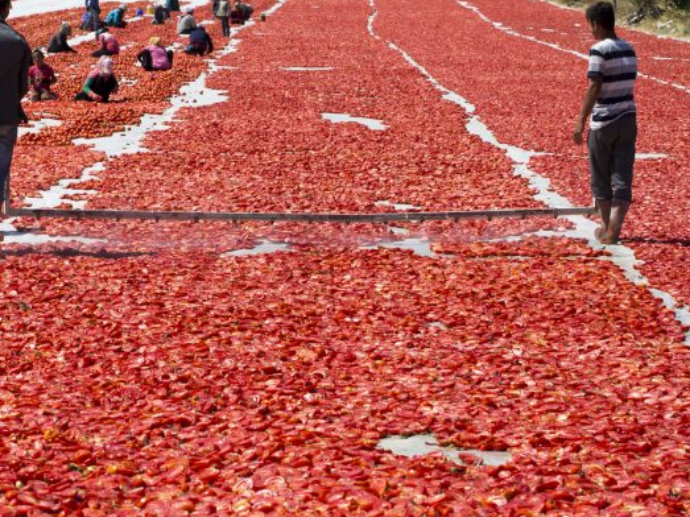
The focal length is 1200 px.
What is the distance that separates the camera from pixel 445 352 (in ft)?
31.3

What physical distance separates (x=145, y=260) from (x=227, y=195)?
3967 millimetres

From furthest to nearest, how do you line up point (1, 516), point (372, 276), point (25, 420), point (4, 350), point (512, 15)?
point (512, 15) > point (372, 276) > point (4, 350) > point (25, 420) > point (1, 516)

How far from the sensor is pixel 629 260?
13406mm

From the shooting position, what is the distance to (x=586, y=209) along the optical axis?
47.6 ft

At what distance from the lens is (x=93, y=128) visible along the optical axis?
23.3 meters

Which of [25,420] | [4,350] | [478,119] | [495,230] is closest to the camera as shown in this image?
[25,420]

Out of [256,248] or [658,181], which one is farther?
[658,181]

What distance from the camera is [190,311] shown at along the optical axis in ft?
34.5

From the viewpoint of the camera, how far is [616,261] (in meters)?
13.3

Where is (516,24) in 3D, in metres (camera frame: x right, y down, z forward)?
(7.85, -10.75, 56.12)

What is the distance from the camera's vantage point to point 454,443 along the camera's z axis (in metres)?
7.59

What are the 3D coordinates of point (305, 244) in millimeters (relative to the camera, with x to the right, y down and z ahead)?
(-453, -158, 13746)

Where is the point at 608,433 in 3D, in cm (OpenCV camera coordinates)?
(167, 111, 772)

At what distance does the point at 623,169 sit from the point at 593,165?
14.5 inches

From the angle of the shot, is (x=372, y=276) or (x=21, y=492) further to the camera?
(x=372, y=276)

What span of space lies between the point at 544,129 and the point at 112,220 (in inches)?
470

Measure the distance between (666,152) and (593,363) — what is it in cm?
1301

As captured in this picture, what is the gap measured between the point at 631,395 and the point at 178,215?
7252 mm

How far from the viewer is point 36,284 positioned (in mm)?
11338

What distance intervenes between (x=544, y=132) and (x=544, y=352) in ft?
48.9

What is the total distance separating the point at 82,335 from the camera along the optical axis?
9.70 meters

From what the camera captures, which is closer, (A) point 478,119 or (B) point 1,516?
(B) point 1,516
